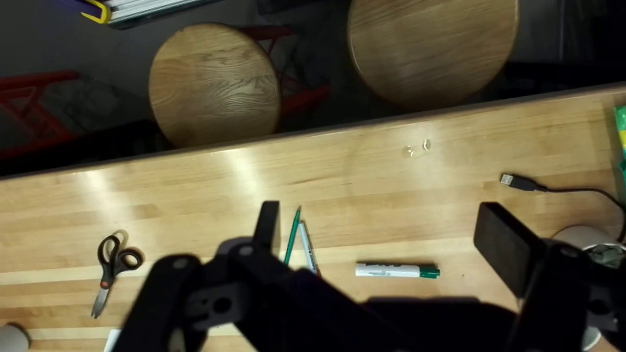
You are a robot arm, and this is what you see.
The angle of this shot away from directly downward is 20°.
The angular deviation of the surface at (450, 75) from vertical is 89°.
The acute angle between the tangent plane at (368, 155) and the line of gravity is 90°.
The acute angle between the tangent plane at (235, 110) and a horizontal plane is 1°.
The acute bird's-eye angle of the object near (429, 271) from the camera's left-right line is 4°.
